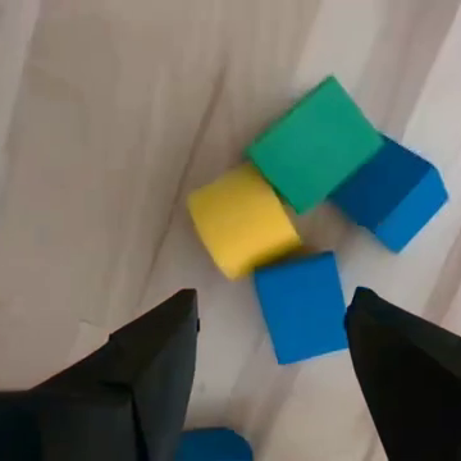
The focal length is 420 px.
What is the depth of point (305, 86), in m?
0.154
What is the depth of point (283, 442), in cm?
18.6
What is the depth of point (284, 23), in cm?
14.9
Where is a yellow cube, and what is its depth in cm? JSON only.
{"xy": [241, 218], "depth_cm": 14.5}
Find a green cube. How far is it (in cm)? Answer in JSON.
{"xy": [311, 142], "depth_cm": 14.1}
